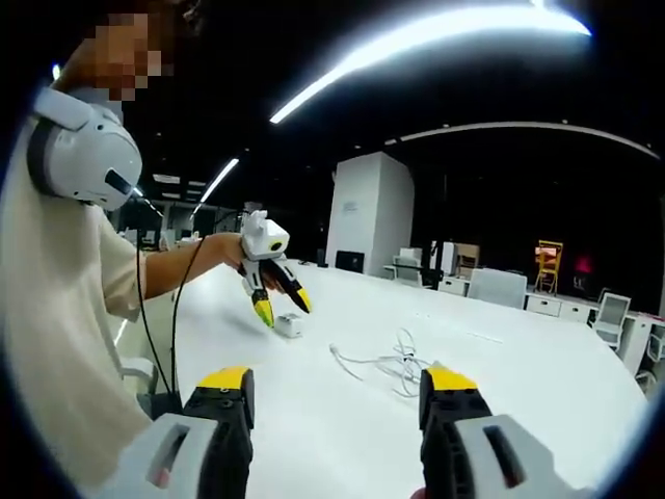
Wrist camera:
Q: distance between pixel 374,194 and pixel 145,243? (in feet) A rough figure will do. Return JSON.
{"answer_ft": 19}

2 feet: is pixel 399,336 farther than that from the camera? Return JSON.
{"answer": false}

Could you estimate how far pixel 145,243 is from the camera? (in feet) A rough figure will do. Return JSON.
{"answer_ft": 14}

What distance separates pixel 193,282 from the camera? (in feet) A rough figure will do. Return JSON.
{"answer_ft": 2}

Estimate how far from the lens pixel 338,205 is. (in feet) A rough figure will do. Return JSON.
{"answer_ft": 12}

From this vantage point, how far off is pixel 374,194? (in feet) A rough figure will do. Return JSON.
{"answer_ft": 10}

